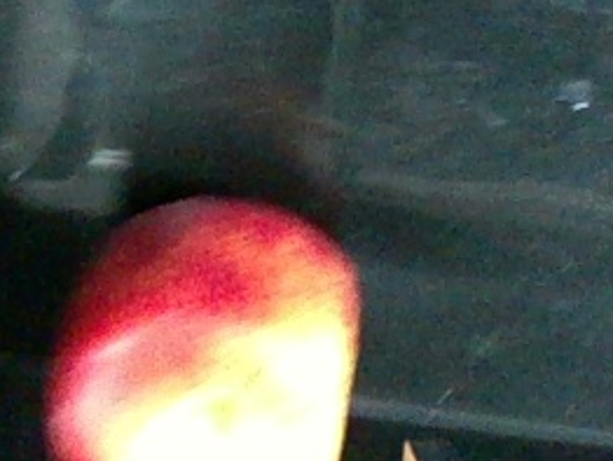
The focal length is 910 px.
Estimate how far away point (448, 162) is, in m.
0.233
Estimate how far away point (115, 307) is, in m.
0.203
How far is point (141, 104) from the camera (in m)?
0.229
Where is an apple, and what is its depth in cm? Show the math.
Position in the image: (200, 382)
Opposite edges: (57, 345), (348, 389)
Size in the image = √((348 - 57)² + (389 - 345)²) = 294 px
Physical size ≈ 6.8 cm
Depth = focal length · physical size / size in the image = 910 · 6.8 / 294 = 21.0 cm
